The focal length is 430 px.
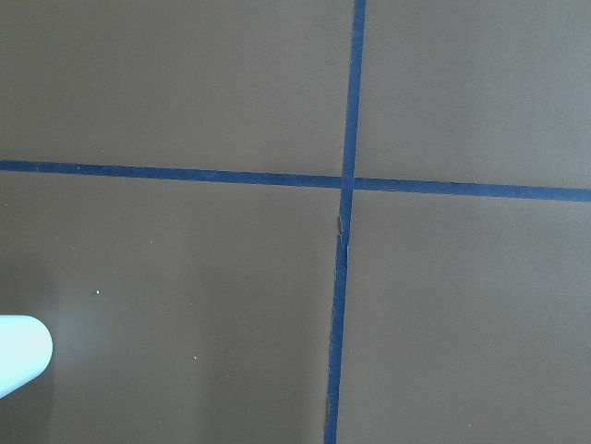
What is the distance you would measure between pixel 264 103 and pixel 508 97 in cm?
20.7

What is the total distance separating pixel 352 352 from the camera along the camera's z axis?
0.35m

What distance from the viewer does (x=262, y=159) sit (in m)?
0.38

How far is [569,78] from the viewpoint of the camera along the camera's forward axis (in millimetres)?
353

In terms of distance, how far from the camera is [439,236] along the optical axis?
1.164ft

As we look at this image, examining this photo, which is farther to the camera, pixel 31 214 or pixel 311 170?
pixel 31 214

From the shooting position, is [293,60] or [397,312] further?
[293,60]

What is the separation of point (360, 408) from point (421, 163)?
0.688ft

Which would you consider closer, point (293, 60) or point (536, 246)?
point (536, 246)

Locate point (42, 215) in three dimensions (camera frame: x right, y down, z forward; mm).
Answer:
(-235, -5, 395)

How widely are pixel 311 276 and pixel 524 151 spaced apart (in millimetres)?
204

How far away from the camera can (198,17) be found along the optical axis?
15.43 inches

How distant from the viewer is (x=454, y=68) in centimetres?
36.3

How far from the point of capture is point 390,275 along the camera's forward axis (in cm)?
35.7

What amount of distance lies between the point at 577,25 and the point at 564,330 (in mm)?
252

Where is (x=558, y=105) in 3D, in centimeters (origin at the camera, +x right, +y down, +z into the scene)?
(21.6, -9.5, 35.2)

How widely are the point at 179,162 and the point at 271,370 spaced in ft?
0.65

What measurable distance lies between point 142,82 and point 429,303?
12.65 inches

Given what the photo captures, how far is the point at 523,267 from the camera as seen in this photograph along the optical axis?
346 mm

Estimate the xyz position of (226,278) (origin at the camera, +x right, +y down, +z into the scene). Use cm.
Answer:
(-6.1, 5.1, 37.2)

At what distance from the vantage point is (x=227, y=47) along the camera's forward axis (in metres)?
0.39
